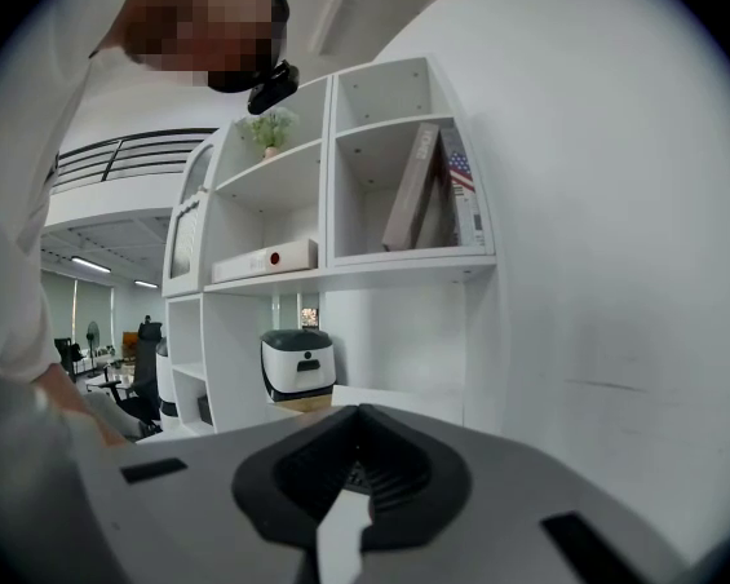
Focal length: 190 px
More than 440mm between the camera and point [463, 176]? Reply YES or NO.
NO.
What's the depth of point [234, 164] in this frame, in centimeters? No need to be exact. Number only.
55
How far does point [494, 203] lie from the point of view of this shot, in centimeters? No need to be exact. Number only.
28
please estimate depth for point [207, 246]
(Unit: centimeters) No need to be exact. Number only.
47
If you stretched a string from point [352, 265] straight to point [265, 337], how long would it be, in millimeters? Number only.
1286
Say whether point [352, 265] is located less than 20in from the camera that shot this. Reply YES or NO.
YES.
